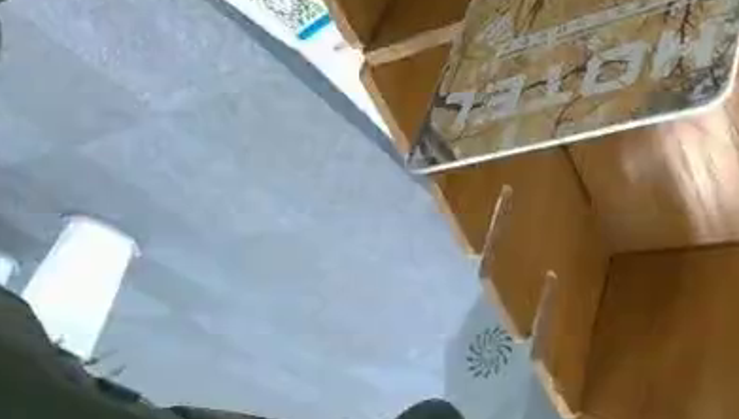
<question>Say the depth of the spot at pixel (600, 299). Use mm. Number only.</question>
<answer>213</answer>
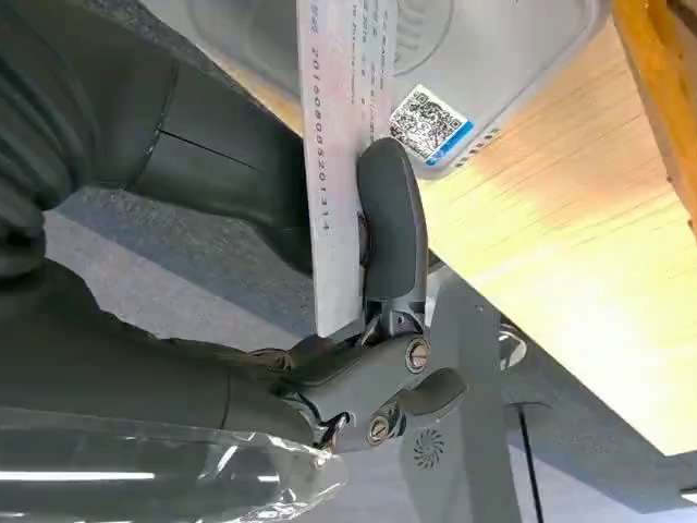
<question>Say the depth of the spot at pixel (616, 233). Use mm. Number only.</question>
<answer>224</answer>
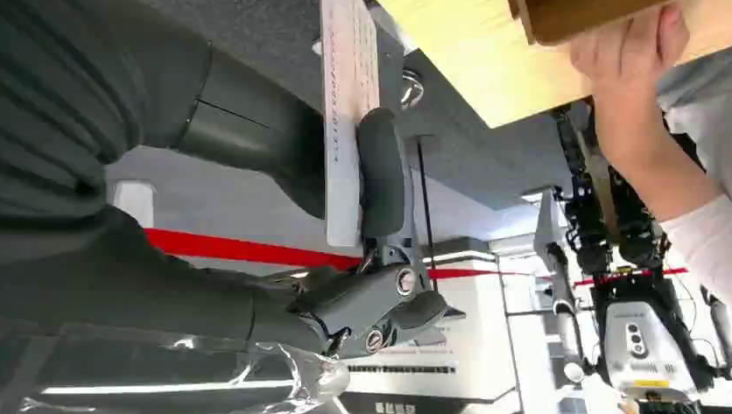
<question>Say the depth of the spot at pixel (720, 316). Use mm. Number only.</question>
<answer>1357</answer>
